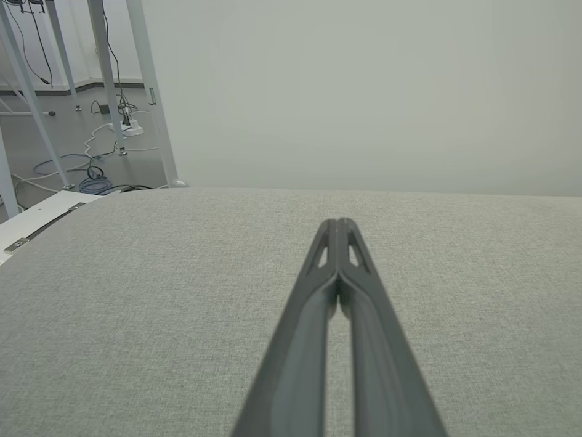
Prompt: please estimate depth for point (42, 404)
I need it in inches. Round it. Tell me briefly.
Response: In camera coordinates, point (42, 404) has a depth of 8 in.

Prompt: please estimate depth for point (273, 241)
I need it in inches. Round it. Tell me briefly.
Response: In camera coordinates, point (273, 241) has a depth of 14 in.

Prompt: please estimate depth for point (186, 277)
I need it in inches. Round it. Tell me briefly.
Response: In camera coordinates, point (186, 277) has a depth of 12 in.

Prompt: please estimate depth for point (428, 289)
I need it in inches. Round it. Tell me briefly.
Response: In camera coordinates, point (428, 289) has a depth of 11 in.

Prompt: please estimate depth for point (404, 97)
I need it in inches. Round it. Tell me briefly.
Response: In camera coordinates, point (404, 97) has a depth of 23 in.

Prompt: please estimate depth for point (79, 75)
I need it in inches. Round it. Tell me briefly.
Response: In camera coordinates, point (79, 75) has a depth of 103 in.

